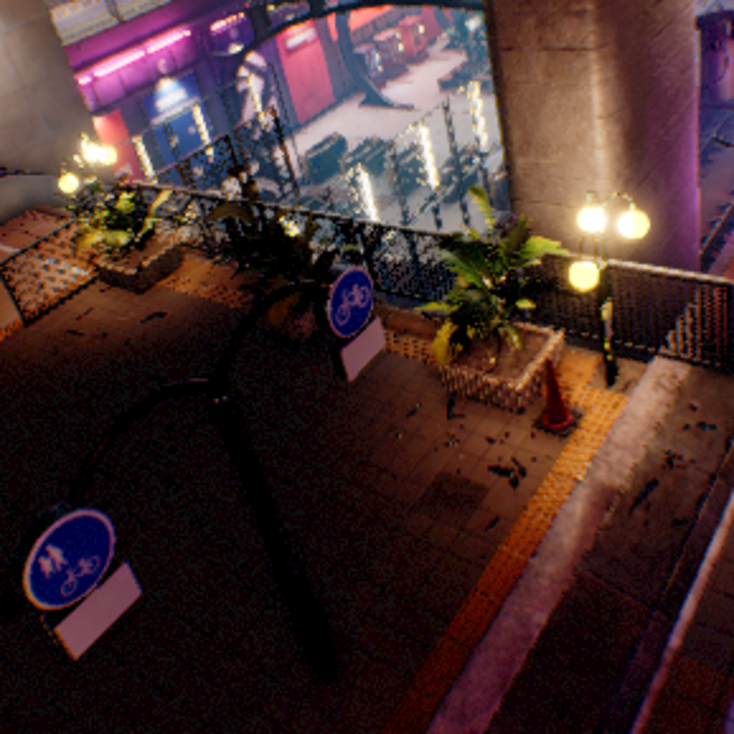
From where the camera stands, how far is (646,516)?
25.7ft

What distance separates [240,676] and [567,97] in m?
6.60

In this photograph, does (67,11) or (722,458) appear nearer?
(722,458)

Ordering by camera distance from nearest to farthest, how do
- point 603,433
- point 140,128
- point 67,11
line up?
1. point 603,433
2. point 140,128
3. point 67,11

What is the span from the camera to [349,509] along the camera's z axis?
866 centimetres

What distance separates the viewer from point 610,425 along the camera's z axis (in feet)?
28.7

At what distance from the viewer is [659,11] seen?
898cm

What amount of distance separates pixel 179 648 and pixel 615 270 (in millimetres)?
5797

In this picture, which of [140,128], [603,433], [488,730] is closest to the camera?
[488,730]

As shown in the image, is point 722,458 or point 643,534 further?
point 722,458

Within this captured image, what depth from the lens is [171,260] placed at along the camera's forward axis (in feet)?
43.8

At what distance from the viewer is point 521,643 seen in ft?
23.1

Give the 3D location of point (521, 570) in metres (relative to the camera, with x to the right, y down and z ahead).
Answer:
(1.39, 1.75, 7.64)

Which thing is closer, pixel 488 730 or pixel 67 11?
pixel 488 730

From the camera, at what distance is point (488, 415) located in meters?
9.26

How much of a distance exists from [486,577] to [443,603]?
45cm

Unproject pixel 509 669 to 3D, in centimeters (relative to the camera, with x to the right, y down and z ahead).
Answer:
(113, 234, 691)

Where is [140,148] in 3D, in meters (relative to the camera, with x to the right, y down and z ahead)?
(-6.90, -6.73, 24.09)

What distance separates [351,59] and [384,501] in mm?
29572

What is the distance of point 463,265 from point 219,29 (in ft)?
78.6

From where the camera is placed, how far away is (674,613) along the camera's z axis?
7224 mm

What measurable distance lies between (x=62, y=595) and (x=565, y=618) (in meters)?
4.19

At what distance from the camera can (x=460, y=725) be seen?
6662mm
